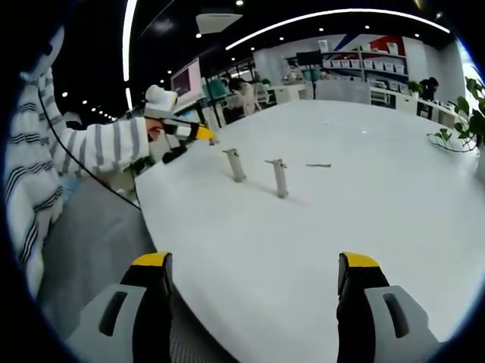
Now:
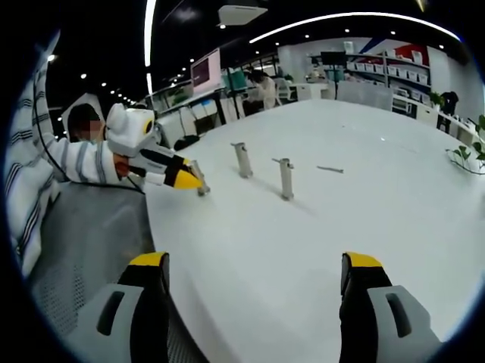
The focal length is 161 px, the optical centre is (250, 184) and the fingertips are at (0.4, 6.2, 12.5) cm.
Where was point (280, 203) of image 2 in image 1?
[275, 202]
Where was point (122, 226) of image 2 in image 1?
[122, 240]
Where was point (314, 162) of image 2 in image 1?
[302, 161]
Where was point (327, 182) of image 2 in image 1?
[318, 177]
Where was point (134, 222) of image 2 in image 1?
[133, 236]
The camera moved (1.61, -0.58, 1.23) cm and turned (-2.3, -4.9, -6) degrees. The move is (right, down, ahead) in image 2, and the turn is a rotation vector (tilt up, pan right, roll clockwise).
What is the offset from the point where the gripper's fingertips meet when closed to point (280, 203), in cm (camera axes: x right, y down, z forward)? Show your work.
In image 1: (275, 202)
Lens distortion: small
Corrected for the turn = (275, 202) rotated by (2.3, 4.9, 6) degrees = (287, 199)
Parallax in x = 287 - 280 = 7 px, too small to triangulate
Depth ≈ 23.1 cm
Right of the camera = (x - centre x) × depth / focal length = (280 - 250) × 23.1 / 161 = 4.3 cm
Down from the camera = (y - centre y) × depth / focal length = (203 - 184) × 23.1 / 161 = 2.7 cm
From the fingertips = (right, down, depth) - fingertips = (4.3, 2.7, 23.1) - (0.4, 6.2, 12.5) = (3.9, -3.5, 10.6) cm
If I closed now, would that point be between the fingertips? no
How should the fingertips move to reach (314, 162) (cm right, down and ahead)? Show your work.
In image 1: (302, 161)
Lens distortion: small
Corrected for the turn = (302, 161) rotated by (2.3, 4.9, 6) degrees = (321, 160)
Parallax in x = 321 - 314 = 7 px, too small to triangulate
Depth ≈ 30.0 cm
Right of the camera ≈ 12.6 cm
Down from the camera ≈ -4.3 cm
From the fingertips = (right, down, depth) - fingertips = (12.6, -4.3, 30.0) - (0.4, 6.2, 12.5) = (12.2, -10.5, 17.5) cm
If I closed now, would that point be between the fingertips? no
